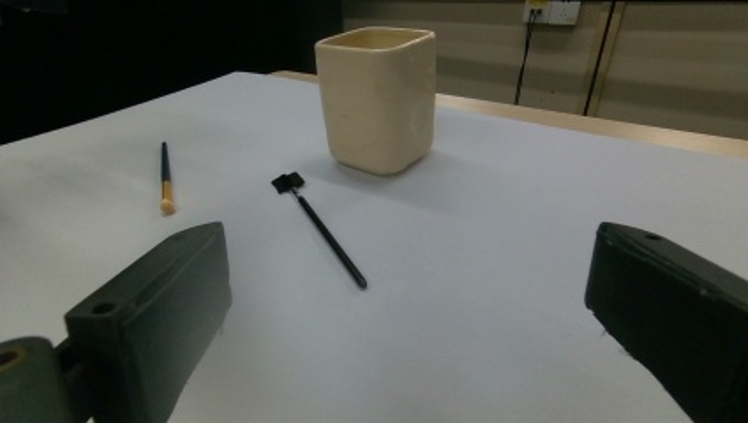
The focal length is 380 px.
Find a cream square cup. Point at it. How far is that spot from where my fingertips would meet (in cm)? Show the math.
Where the fingertips would meet: pixel (403, 232), depth ≈ 11.2 cm
Cream square cup: pixel (374, 60), depth ≈ 28.2 cm
Forward = object depth - fingertip depth = 28.2 - 11.2 = 17.0 cm
Right of the fingertips ≈ -0.8 cm
Down from the fingertips ≈ -11.7 cm
Distance = √(forward² + right² + down²) = √(17.0² + (-0.8)² + (-11.7)²) = 20.7 cm
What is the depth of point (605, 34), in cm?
124.6
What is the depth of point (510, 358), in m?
0.19
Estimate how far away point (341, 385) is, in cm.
18.4
